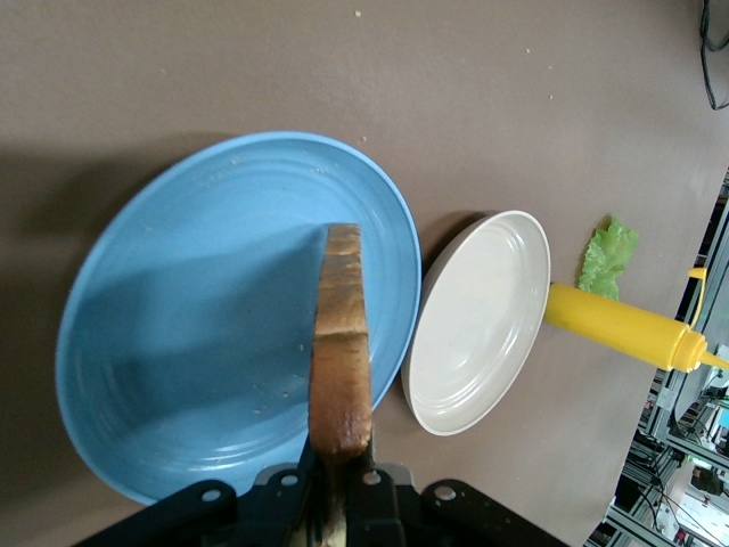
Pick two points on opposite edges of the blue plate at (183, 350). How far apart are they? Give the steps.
True span ≈ 18.9 cm
Edges: (69, 430), (401, 196)
Apparent span = √((401 − 69)² + (430 − 196)²) = 406 px
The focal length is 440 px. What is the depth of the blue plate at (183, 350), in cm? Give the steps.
Depth = focal length × true span ÷ apparent span = 440 × 18.9 ÷ 406 = 20.5 cm
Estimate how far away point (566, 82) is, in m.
0.400
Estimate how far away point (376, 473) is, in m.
0.120
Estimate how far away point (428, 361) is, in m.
0.366
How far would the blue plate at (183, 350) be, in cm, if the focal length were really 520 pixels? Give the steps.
Depth = focal length × true span ÷ apparent span = 520 × 18.9 ÷ 406 = 24.2 cm
